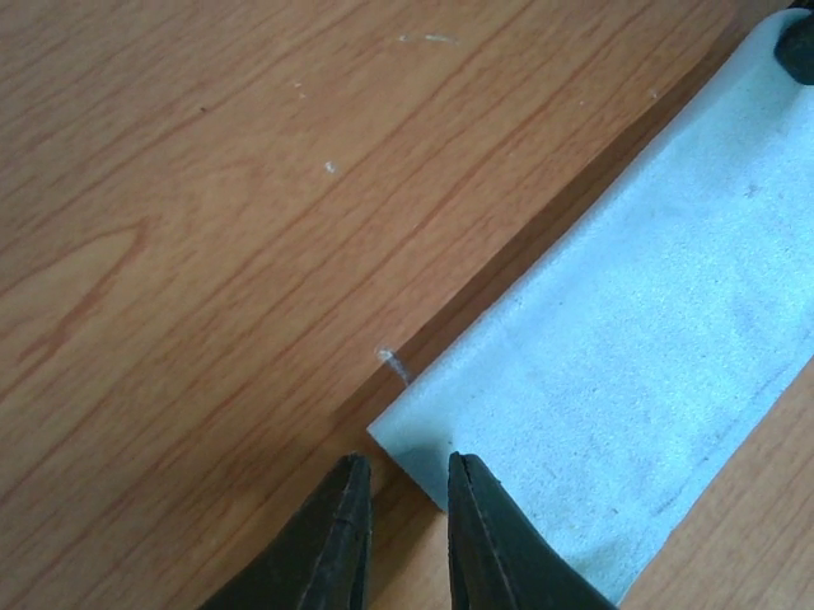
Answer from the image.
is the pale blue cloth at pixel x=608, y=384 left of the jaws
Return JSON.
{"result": false}
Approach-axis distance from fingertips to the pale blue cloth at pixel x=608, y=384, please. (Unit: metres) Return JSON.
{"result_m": 0.020}
